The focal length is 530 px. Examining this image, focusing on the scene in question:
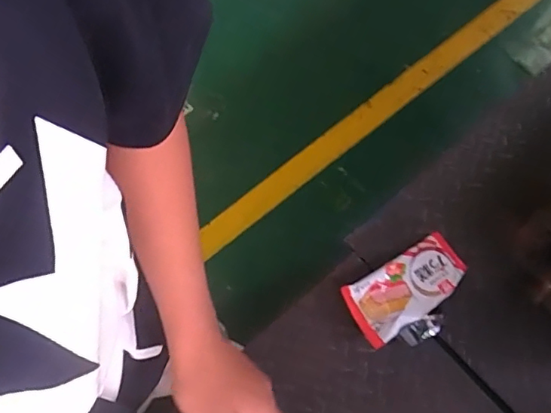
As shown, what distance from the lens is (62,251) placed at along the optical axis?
26.4cm

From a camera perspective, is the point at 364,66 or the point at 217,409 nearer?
the point at 217,409

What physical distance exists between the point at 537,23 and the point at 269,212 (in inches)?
45.03

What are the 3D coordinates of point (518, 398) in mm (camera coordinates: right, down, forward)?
(325, 256, 699)

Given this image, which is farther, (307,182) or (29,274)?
(307,182)

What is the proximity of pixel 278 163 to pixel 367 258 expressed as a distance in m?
0.888

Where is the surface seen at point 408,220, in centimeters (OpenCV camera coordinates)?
(20.3, 2.1, 80.5)

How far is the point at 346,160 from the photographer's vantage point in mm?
1585

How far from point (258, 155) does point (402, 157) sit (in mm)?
439

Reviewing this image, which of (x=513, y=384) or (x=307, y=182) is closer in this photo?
(x=513, y=384)

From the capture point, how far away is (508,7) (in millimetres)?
1689

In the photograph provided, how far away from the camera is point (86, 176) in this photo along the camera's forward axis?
261mm

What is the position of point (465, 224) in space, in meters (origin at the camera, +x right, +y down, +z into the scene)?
(0.288, 0.027, 0.796)

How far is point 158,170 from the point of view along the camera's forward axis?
424 mm

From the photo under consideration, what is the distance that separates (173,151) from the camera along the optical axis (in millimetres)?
430

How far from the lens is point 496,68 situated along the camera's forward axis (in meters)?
1.553

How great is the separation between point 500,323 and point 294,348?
0.293m

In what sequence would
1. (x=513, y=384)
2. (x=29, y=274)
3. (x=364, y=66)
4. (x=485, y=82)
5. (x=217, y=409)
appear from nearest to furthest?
(x=29, y=274), (x=217, y=409), (x=513, y=384), (x=485, y=82), (x=364, y=66)

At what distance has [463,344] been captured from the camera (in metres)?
0.742

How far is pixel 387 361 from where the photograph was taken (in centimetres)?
73.1

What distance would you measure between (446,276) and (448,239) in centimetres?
7.4

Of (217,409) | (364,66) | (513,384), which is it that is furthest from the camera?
(364,66)

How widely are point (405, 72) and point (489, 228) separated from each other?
97.0cm
